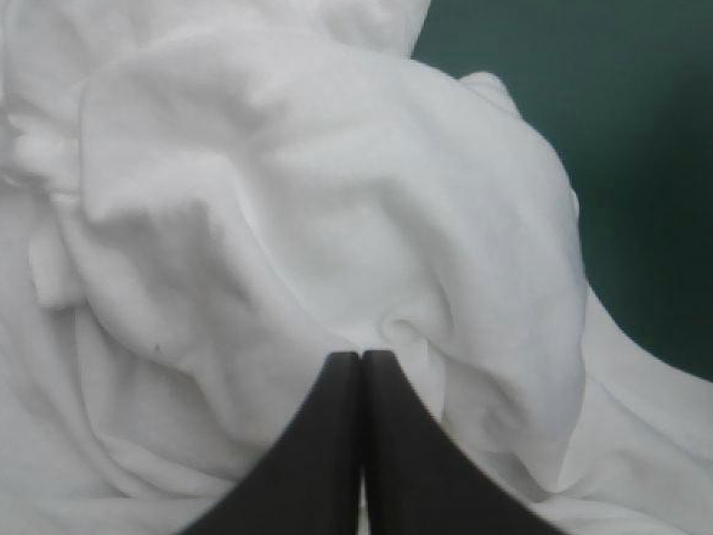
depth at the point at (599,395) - 21.9 cm
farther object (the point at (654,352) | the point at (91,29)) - the point at (654,352)
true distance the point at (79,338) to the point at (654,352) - 20.9 cm
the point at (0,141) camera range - 20.4 cm
